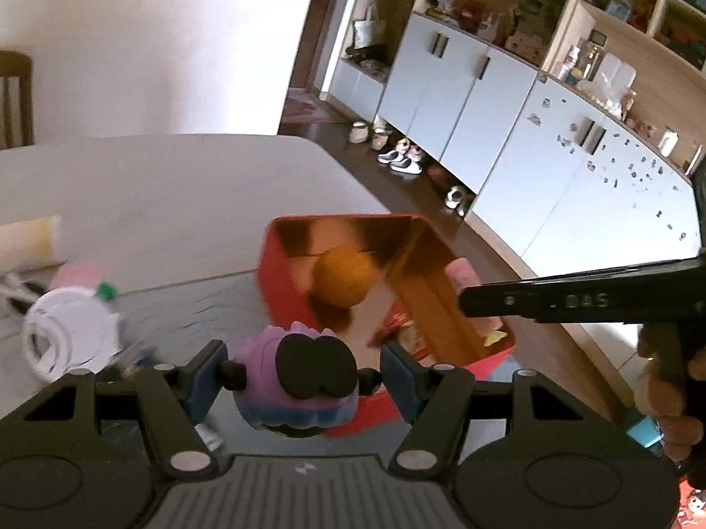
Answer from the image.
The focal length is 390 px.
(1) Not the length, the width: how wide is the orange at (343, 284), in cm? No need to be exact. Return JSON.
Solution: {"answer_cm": 5}
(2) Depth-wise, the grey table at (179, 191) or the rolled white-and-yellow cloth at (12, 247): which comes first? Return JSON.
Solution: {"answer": "rolled white-and-yellow cloth"}
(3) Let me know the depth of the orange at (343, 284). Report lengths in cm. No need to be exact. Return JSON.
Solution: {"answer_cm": 32}
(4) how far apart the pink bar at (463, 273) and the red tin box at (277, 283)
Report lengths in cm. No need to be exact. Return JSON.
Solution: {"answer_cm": 15}
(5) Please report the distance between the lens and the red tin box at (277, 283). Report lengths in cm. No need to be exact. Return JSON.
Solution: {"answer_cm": 31}
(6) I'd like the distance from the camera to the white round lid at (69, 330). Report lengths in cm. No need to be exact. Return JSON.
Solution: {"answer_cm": 23}
